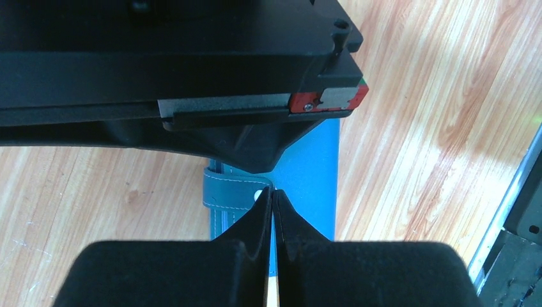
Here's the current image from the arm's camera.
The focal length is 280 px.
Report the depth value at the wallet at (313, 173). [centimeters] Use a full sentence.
The wallet at (313, 173) appears at a camera distance of 16.9 cm.
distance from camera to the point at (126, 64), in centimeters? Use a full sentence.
The point at (126, 64) has a depth from the camera of 4.2 cm.
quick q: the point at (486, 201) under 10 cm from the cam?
No
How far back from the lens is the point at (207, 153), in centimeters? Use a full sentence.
From the lens, the point at (207, 153) is about 11.5 cm away.
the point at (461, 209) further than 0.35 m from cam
No
